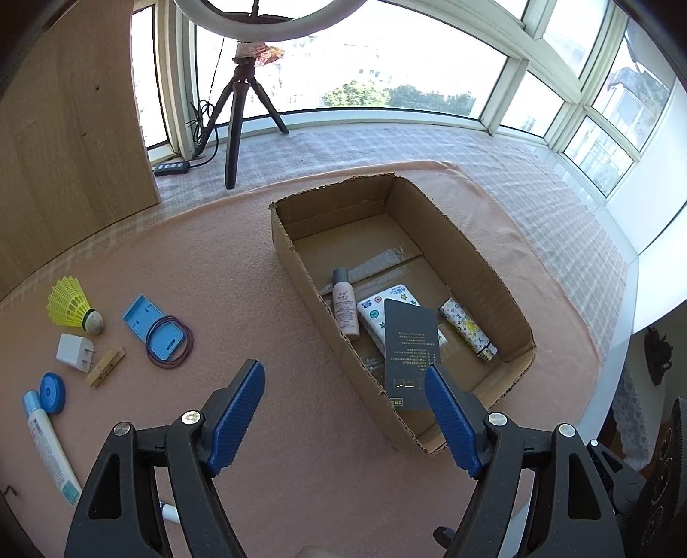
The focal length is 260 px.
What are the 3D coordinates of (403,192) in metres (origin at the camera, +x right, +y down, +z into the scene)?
(0.073, -0.123, 0.304)

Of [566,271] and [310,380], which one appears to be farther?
[566,271]

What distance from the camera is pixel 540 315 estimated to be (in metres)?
0.311

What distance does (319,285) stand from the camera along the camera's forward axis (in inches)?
10.57

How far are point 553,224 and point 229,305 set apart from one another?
2.213ft

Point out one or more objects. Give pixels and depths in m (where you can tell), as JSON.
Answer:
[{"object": "open brown cardboard box", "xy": [296, 253]}, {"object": "yellow shuttlecock", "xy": [73, 307]}, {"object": "white plug adapter", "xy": [73, 353]}, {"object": "counter", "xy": [214, 267], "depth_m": 0.266}, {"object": "grey cap", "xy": [341, 275], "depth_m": 0.260}, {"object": "purple rubber band", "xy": [168, 341]}]

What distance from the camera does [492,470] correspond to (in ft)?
0.160

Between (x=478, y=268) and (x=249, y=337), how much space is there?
0.244 metres

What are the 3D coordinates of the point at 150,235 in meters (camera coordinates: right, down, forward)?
(-0.256, -0.074, 0.272)

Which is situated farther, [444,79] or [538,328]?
[444,79]

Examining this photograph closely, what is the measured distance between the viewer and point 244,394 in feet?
0.286

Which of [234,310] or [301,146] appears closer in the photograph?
[234,310]

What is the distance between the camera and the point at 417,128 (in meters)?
0.557

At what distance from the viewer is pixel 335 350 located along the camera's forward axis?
0.228m

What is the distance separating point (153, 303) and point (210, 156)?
0.288 m

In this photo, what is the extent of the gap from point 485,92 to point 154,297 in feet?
3.267

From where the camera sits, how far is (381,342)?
22.5 cm

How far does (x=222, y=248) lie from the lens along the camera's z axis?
27.9 centimetres
